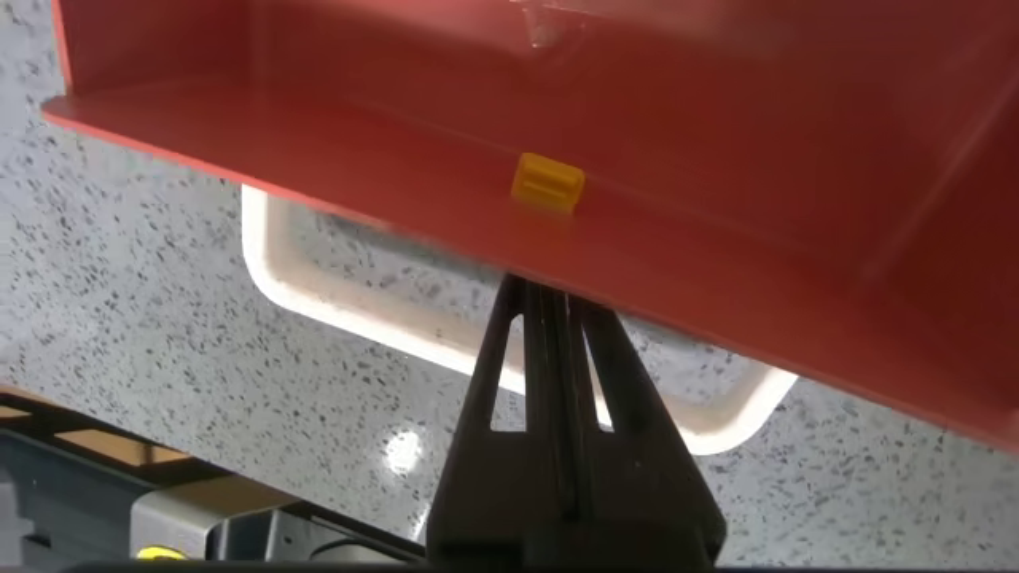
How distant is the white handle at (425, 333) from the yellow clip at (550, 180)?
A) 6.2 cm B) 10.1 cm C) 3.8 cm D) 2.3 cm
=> A
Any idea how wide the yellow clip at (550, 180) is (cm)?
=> 1.0 cm
